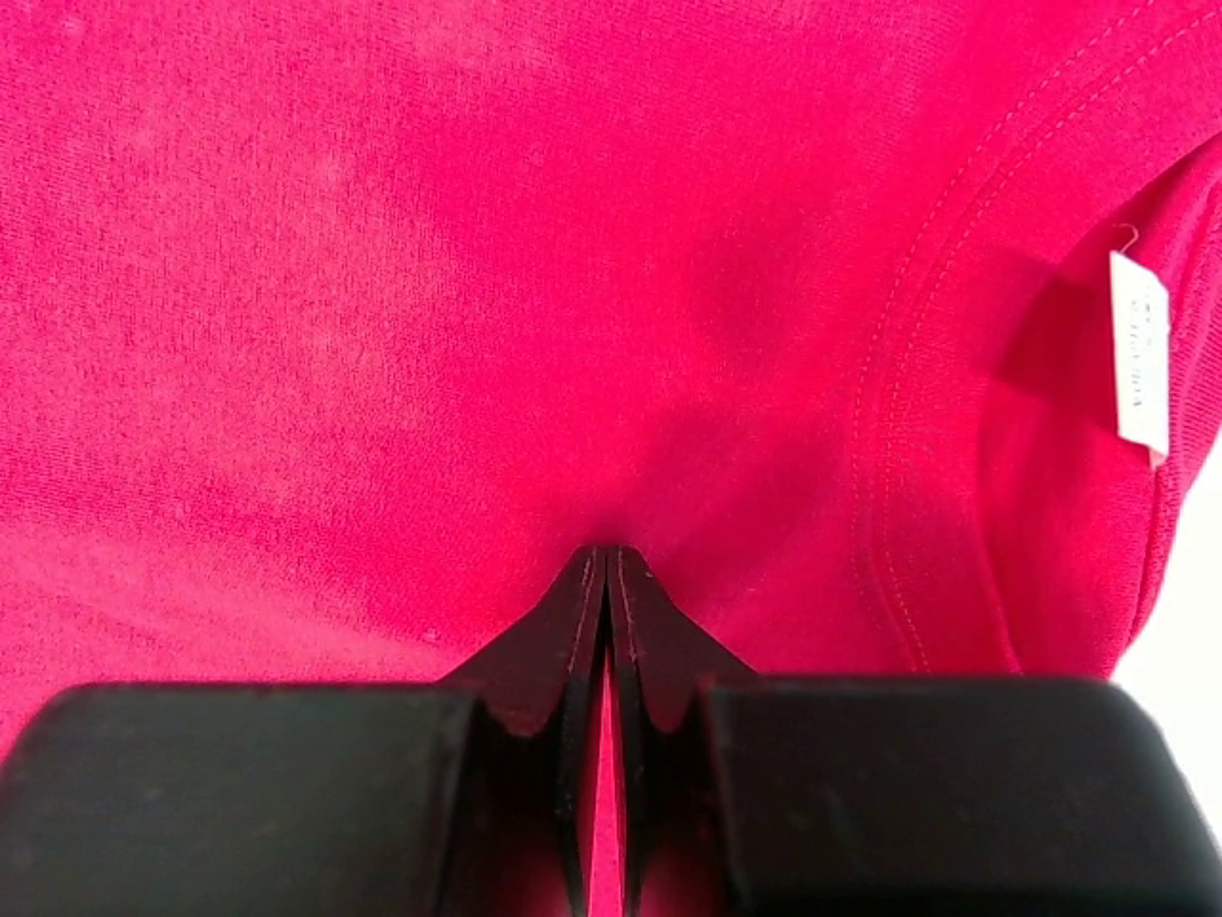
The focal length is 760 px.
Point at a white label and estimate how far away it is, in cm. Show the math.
Location: (1138, 354)
Opposite edges: (1138, 265), (1147, 448)
Size in pixels = √((1147 − 1138)² + (448 − 265)²) = 183 px
Physical size ≈ 2.9 cm
Depth = focal length × physical size ÷ size in pixels = 760 × 2.9 ÷ 183 = 12.0 cm
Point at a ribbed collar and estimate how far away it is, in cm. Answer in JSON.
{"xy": [917, 383], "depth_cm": 13.4}
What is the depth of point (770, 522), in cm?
14.2
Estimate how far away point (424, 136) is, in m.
0.115
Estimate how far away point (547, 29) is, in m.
0.109
